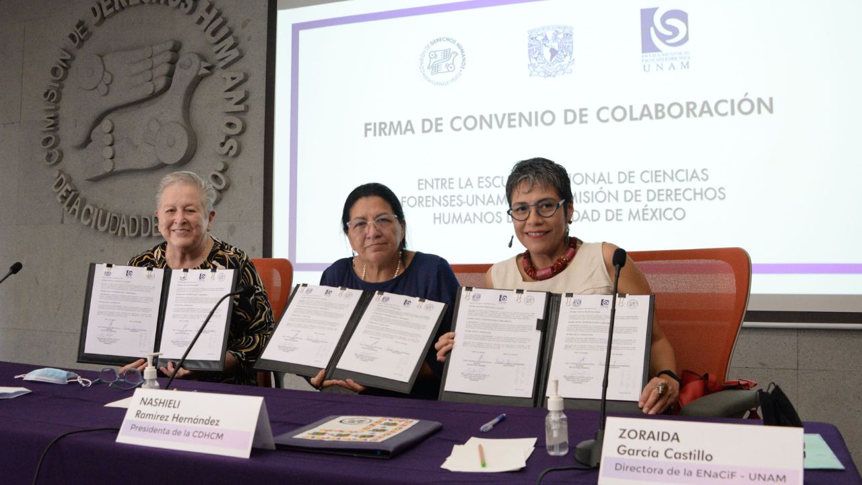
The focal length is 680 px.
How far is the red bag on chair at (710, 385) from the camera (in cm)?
193.7
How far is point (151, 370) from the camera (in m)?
1.721
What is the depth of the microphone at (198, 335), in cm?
182.2
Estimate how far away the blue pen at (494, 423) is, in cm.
150.1
